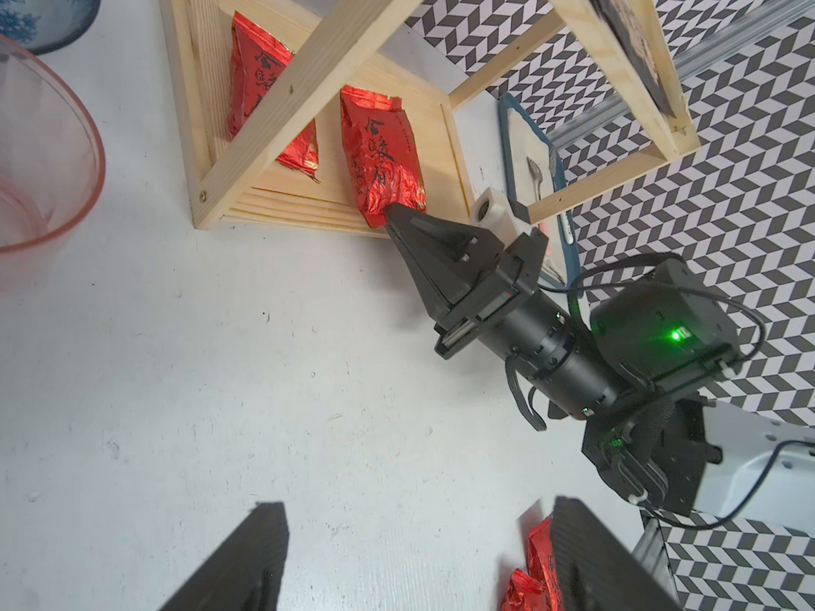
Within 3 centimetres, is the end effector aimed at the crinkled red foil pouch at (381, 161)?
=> No.
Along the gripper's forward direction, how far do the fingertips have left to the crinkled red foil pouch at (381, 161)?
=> 24.0 centimetres.
